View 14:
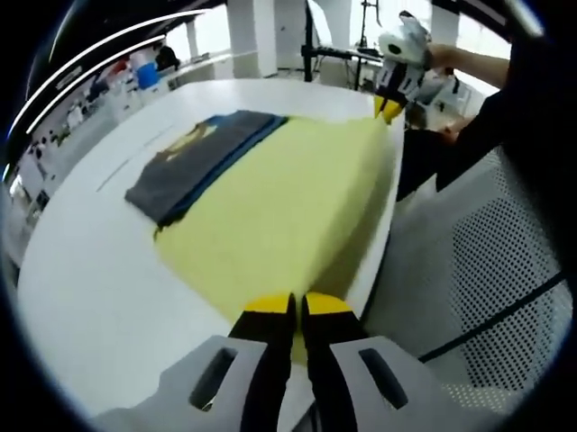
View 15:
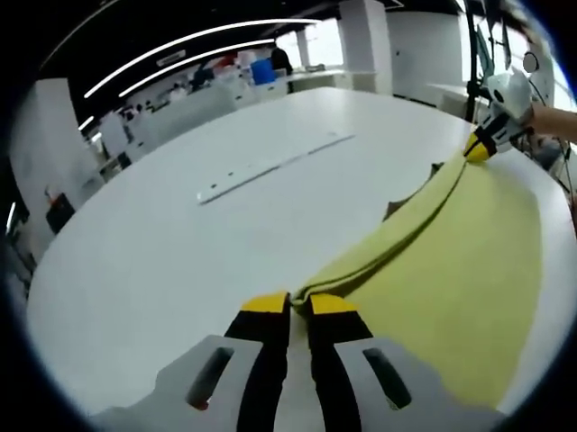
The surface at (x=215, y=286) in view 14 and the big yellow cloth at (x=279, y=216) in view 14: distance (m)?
0.100 metres
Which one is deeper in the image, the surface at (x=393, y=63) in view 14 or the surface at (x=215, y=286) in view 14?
the surface at (x=393, y=63) in view 14
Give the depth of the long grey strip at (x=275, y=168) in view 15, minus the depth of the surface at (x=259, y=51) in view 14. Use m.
-2.508 metres
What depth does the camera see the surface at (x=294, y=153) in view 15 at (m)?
0.301 metres
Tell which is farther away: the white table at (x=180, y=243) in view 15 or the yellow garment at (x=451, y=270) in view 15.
the white table
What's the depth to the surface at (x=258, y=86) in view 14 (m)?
0.573 metres
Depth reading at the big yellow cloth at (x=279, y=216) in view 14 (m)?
0.204 metres
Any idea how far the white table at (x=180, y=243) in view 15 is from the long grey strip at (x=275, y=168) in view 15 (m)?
0.170 metres
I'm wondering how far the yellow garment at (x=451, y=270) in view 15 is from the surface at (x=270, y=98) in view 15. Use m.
2.311 metres
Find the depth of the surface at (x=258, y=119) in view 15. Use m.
0.508 metres
